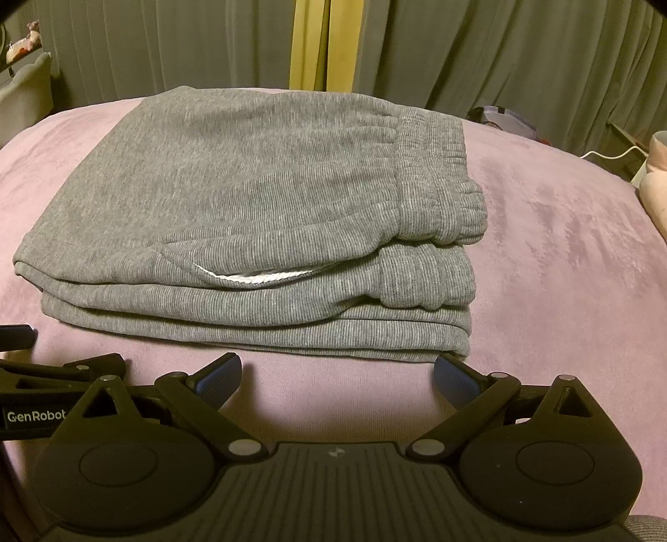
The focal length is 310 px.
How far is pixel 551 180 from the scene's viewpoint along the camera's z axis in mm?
276

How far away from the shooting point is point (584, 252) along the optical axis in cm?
20.9

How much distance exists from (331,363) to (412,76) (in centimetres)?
111.2

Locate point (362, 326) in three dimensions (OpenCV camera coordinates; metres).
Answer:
(0.011, 0.020, 0.137)

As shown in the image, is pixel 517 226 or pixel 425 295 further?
pixel 517 226

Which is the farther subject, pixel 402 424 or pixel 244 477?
pixel 402 424

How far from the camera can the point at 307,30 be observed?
0.764m

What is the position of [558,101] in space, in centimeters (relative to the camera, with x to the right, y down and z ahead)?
(91.2, -75.2, 85.6)

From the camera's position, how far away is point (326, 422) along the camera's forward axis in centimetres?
12.5

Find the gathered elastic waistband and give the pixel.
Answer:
(442,179)

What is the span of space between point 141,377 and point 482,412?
146mm

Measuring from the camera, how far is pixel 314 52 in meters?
0.836

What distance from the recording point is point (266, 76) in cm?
91.0

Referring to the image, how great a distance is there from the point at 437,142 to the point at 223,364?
0.148 metres

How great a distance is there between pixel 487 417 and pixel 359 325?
0.256 feet

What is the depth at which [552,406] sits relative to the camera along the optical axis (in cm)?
6.4

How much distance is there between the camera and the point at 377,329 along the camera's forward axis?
0.451 feet

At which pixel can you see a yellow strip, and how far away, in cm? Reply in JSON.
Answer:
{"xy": [311, 46], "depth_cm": 81.6}

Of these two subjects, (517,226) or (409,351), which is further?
(517,226)
